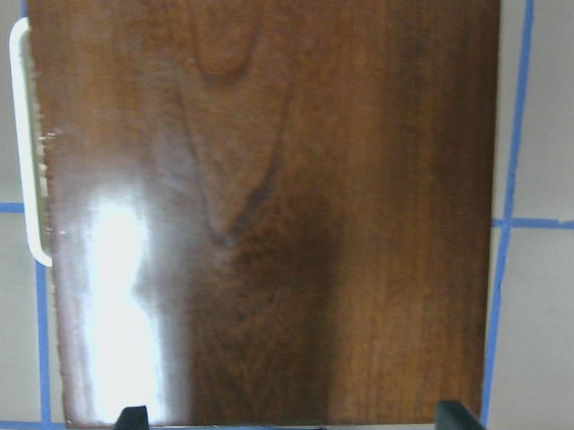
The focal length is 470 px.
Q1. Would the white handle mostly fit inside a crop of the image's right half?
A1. no

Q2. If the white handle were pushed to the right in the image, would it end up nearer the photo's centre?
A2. yes

